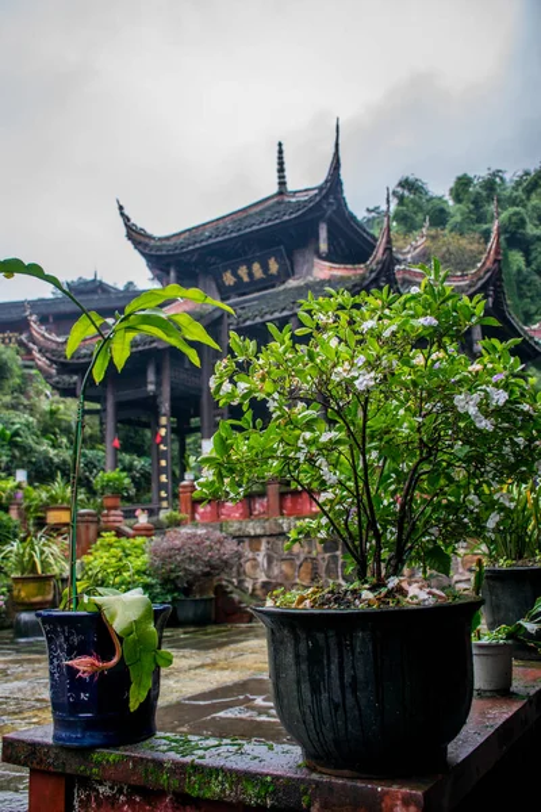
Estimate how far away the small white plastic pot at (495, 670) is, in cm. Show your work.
Edge pixels: (492, 641), (492, 694)
True size ≈ 17.4 cm
Apparent size = 694 − 641 = 53 px
Focal length ≈ 680 px
Distance = focal length × true size / apparent size = 680 × 17.4 / 53 = 223.2 cm
